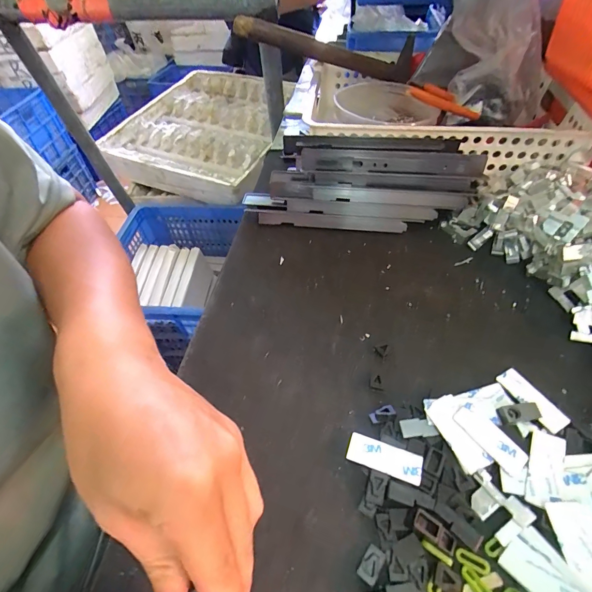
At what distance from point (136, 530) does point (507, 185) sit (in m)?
0.47

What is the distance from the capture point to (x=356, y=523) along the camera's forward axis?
0.735ft

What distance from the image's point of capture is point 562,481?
22.3 centimetres

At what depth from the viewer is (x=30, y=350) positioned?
238 millimetres

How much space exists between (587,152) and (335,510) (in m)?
0.47

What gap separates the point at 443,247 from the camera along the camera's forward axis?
1.263ft

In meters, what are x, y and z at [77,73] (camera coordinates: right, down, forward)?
(-0.913, -0.929, 1.403)

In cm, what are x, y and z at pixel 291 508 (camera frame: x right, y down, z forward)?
(-0.3, 14.5, 22.9)

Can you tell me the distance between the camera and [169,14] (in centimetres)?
49.1

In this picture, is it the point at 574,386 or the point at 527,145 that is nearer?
the point at 574,386

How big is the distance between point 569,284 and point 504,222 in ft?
0.29

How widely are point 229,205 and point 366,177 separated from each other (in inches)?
19.98

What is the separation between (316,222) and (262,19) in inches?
12.04

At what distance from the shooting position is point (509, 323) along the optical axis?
0.32m

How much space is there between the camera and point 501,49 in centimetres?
43.2

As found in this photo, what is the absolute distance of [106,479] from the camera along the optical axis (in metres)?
0.16

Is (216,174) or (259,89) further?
(259,89)

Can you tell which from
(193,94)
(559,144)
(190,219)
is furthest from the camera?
(193,94)

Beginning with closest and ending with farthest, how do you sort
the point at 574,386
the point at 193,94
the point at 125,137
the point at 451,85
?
the point at 574,386 < the point at 451,85 < the point at 125,137 < the point at 193,94

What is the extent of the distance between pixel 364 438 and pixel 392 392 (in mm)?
48

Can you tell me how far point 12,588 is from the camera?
0.768 ft

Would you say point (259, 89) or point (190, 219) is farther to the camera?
point (259, 89)

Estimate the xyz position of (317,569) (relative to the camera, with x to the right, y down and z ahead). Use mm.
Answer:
(13, 171, 210)
